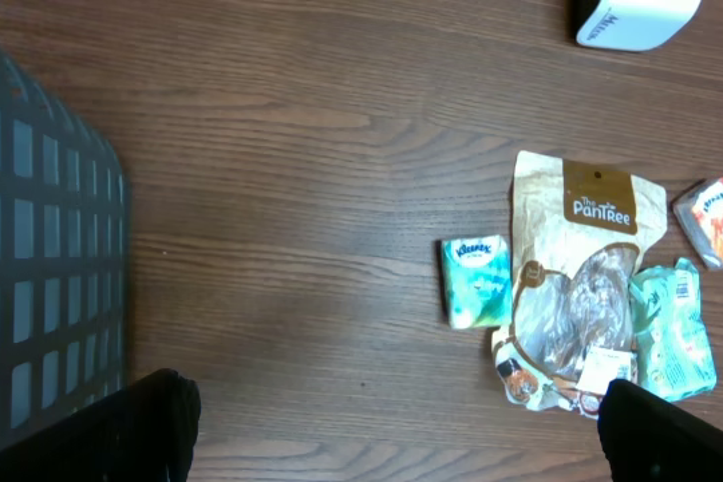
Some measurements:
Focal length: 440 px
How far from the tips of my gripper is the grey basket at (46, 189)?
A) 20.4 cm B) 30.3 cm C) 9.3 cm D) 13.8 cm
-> A)
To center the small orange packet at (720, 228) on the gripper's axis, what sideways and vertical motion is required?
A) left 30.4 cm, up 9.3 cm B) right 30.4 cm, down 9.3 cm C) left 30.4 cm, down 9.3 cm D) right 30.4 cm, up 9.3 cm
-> B)
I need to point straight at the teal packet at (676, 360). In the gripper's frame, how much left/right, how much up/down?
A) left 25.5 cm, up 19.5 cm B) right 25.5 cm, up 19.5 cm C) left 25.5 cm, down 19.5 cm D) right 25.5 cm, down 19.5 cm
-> D)
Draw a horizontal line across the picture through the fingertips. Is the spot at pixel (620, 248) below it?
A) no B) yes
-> A)
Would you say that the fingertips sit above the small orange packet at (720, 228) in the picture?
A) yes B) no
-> B)
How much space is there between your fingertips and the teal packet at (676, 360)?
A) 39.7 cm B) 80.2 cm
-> A)
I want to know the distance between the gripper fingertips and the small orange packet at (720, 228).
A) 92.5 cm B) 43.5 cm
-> B)
